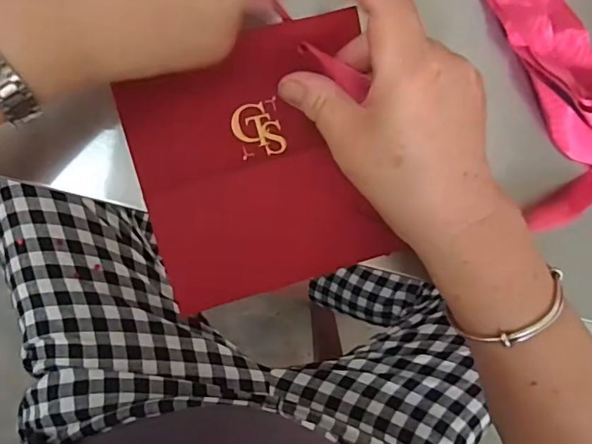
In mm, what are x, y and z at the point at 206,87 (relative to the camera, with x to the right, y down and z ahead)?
(-48, -73, 273)

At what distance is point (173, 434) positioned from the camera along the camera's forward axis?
14.92 inches

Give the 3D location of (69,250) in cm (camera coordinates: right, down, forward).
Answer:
(-20.9, 2.6, 46.1)

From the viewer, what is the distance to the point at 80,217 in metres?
0.470

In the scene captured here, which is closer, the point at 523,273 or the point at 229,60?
the point at 523,273

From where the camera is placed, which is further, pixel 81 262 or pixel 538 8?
pixel 81 262

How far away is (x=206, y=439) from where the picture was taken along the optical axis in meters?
0.376

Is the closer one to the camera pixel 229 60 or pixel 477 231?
pixel 477 231

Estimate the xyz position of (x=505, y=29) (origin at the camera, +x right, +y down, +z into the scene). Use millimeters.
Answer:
(122, -112, 301)

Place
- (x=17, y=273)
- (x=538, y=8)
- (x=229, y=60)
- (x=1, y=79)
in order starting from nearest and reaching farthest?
(x=1, y=79) < (x=229, y=60) < (x=538, y=8) < (x=17, y=273)

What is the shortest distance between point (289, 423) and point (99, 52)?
324 mm

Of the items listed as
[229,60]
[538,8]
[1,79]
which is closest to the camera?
[1,79]

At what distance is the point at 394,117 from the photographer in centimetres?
22.9

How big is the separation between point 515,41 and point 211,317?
86.9 centimetres

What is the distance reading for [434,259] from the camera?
24.9cm

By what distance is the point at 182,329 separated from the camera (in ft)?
1.603

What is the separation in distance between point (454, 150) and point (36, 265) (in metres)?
0.387

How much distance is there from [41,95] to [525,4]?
267 millimetres

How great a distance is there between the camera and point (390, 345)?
21.34 inches

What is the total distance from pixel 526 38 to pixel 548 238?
25.1cm

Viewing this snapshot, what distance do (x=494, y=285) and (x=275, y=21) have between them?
173mm

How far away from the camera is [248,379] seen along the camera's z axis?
49.0cm

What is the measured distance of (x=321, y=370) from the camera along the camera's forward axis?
51.0cm
